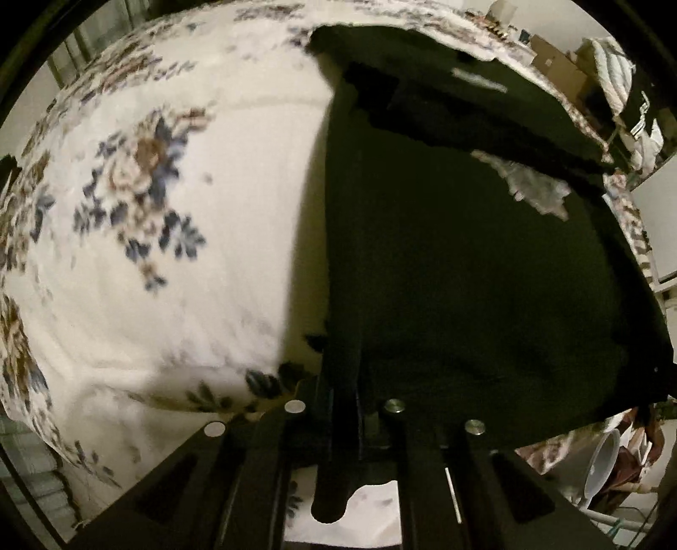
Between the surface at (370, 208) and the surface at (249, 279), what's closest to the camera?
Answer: The surface at (249, 279)
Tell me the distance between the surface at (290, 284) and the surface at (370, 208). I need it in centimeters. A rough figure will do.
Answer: 8 cm
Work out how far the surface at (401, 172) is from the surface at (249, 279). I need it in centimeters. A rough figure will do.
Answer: 14 cm
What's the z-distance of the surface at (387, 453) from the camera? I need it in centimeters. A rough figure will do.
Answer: 6 cm
